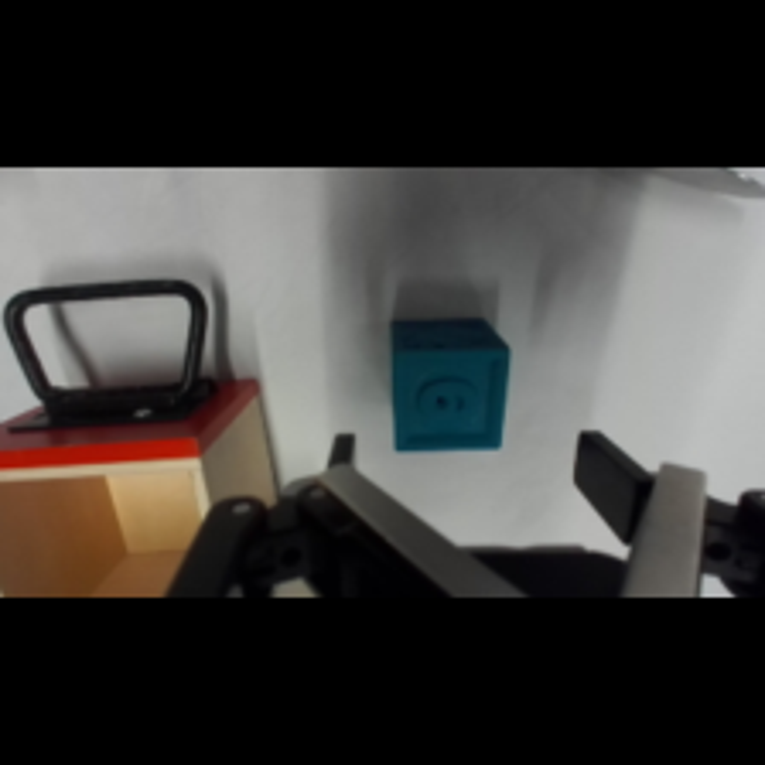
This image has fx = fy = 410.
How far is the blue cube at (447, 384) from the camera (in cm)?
18.9
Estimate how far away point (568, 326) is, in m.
0.231
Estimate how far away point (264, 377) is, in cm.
24.4
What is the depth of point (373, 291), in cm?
22.4
